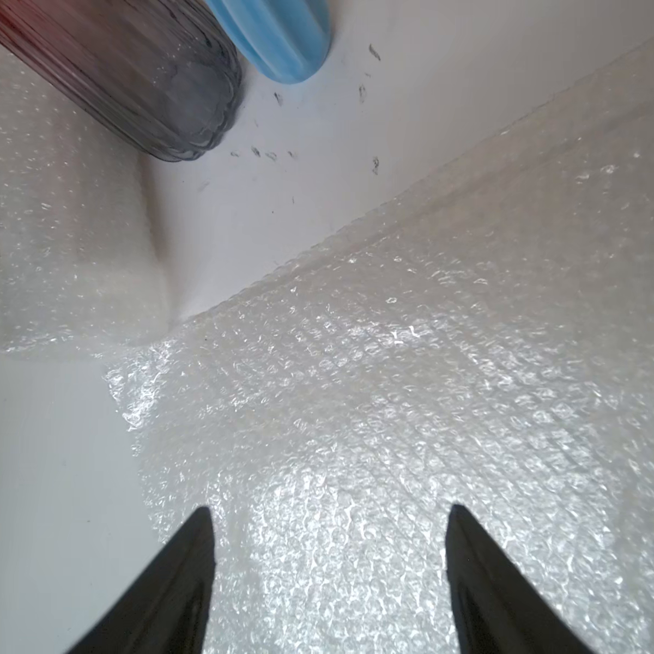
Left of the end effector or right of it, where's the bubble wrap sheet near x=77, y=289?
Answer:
left
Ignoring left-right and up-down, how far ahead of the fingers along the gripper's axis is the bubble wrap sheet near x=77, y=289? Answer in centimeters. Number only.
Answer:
15.3
